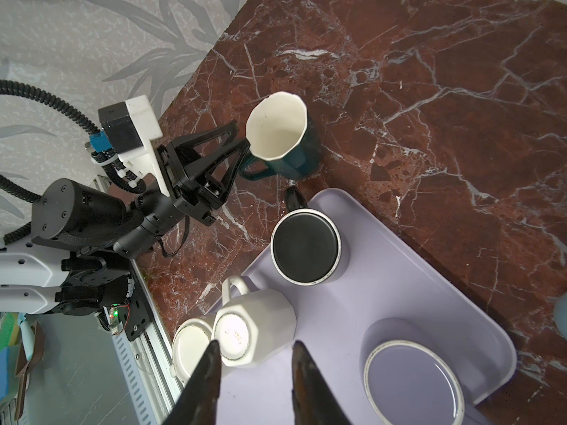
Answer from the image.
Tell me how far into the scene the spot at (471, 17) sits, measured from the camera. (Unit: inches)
roughly 14.2 in
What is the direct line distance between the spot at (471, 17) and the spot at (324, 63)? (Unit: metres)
roughly 0.194 m
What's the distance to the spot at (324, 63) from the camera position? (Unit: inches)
roughly 16.7 in
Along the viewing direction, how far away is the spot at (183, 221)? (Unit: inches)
roughly 18.1 in
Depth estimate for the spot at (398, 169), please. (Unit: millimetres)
roughly 351 mm
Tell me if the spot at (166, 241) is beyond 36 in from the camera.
no
